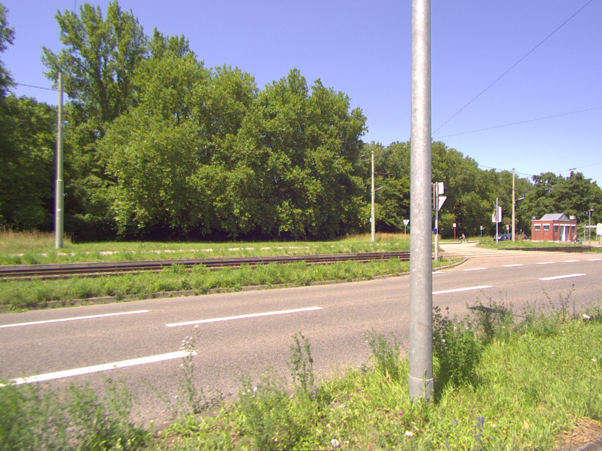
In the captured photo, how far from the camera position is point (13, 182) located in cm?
3107

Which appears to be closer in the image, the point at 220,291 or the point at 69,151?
the point at 220,291

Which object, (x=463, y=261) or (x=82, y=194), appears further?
(x=82, y=194)

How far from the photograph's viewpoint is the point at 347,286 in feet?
34.7

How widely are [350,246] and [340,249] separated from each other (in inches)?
38.2

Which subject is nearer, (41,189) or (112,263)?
(112,263)

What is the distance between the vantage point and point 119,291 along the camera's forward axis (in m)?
8.94

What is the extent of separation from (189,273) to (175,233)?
39289 millimetres

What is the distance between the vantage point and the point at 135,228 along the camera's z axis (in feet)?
133

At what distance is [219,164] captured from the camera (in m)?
40.4

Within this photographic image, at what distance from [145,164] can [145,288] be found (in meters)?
33.6

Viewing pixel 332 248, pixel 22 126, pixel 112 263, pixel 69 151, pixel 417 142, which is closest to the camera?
pixel 417 142

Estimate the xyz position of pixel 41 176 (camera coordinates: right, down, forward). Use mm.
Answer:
(-23217, -4217, 33161)

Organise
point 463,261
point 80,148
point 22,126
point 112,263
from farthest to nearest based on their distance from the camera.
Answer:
point 80,148 > point 22,126 > point 463,261 > point 112,263

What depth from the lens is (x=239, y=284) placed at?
34.4 feet

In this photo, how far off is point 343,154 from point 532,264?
138 feet

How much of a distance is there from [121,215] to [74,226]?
7360 millimetres

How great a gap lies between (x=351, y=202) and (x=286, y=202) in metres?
13.5

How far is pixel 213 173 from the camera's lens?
37140mm

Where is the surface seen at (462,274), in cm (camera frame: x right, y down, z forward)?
(562, 163, 1287)

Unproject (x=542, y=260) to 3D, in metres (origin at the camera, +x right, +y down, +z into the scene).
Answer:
(11.97, 1.67, 18.37)

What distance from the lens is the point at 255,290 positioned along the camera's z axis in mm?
9908

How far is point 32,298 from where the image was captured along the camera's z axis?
8.05 m
